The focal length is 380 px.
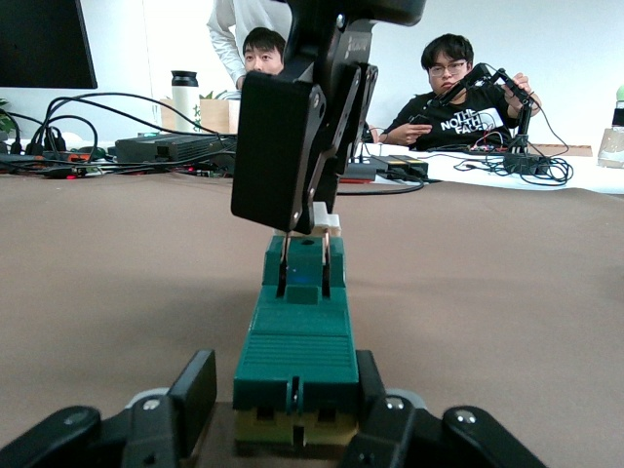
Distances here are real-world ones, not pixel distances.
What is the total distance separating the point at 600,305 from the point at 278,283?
213 millimetres

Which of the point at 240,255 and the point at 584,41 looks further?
the point at 584,41

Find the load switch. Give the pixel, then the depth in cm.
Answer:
[296, 331], 15.5 cm

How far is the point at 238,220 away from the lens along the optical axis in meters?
0.409

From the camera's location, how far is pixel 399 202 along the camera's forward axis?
51.6 centimetres

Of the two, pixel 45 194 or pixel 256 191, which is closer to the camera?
pixel 256 191

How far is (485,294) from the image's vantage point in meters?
0.257

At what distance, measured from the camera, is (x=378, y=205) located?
0.494 meters

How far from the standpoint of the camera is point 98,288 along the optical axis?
0.827 ft

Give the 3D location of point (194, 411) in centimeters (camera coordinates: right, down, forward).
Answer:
(-4.2, 6.0, 13.0)

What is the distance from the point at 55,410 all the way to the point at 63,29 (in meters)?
0.852

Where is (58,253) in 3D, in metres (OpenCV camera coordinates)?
(-0.212, 0.012, 0.309)

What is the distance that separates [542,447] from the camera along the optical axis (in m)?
0.139

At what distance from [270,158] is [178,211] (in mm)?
313

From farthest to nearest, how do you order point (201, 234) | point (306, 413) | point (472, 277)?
point (201, 234)
point (472, 277)
point (306, 413)

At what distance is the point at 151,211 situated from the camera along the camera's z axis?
0.438 m

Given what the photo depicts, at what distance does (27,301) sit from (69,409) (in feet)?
0.544

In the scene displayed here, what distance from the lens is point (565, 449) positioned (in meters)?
0.138
